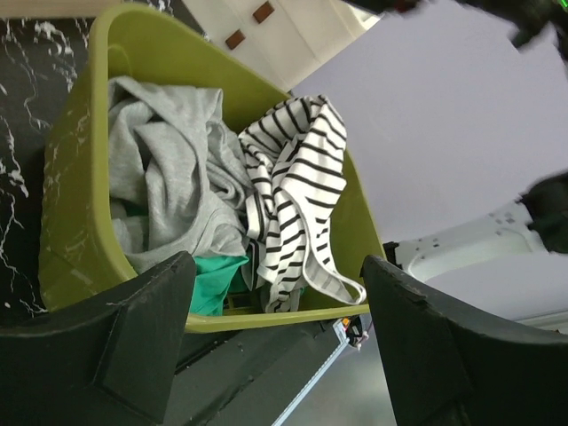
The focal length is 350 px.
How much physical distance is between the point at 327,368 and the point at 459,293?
0.478m

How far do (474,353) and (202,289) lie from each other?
0.275 meters

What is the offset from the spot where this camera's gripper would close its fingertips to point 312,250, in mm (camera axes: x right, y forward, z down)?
(33, 239, 19)

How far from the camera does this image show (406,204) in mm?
880

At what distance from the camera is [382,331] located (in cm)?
12.5

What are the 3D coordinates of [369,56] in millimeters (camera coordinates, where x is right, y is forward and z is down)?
(213, 868, -404)

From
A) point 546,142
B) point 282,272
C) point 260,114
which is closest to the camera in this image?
point 282,272

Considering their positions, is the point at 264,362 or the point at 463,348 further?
the point at 264,362

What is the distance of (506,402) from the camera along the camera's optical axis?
0.061 m

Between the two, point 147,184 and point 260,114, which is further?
point 260,114

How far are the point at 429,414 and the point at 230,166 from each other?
12.11 inches

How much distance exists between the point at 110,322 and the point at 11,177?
32.6cm

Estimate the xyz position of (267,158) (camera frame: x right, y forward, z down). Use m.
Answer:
(-0.020, 0.388, -0.065)

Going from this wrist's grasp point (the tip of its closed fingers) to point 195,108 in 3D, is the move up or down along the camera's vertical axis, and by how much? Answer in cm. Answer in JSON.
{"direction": "up", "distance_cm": 11.9}

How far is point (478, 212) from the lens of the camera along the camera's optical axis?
2.611 feet

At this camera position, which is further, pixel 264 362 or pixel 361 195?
pixel 361 195

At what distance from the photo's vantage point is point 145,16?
0.291 meters

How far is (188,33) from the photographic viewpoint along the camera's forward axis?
323 mm

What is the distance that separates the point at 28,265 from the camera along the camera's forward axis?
29.8 cm

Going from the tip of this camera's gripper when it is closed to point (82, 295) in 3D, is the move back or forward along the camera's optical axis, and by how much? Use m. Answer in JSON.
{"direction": "forward", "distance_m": 0.066}

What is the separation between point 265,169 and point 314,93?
2.173 ft

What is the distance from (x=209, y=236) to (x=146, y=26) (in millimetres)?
193

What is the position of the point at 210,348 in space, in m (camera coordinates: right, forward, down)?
(-0.088, 0.408, 0.156)

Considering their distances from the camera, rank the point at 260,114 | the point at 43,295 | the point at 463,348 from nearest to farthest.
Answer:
the point at 463,348 → the point at 43,295 → the point at 260,114

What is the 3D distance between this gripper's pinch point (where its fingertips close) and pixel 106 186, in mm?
109

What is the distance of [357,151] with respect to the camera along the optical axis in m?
0.925

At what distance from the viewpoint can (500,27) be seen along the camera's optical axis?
719 mm
